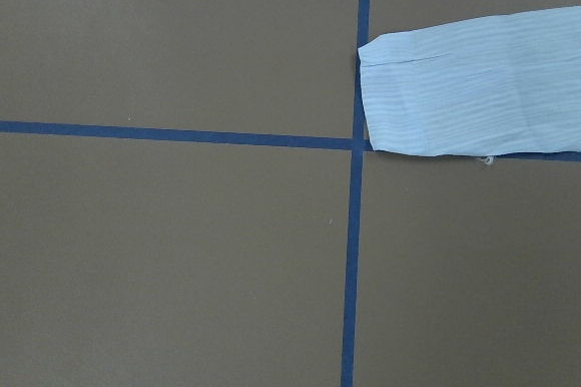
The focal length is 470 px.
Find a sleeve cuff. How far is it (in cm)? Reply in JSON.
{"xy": [501, 81], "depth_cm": 40.4}
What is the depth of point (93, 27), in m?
0.416
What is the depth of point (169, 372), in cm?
38.9
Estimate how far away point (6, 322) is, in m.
0.394
